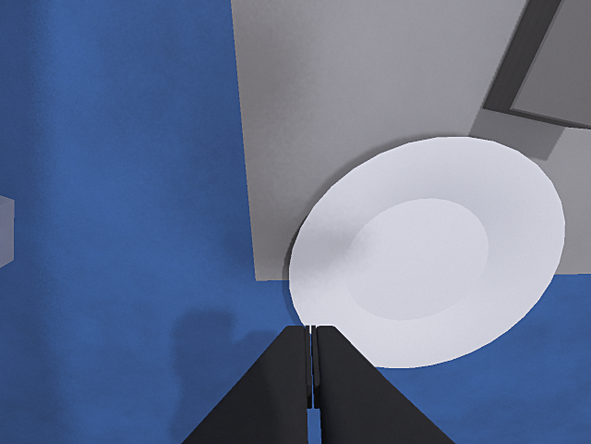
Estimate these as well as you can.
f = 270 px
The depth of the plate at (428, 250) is 17.8 cm.
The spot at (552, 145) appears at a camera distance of 15.5 cm.
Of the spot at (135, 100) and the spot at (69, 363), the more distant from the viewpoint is the spot at (69, 363).
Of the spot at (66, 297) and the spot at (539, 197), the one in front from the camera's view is the spot at (539, 197).
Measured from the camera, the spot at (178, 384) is 23.4 cm away.
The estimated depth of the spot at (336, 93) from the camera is 14.2 cm.
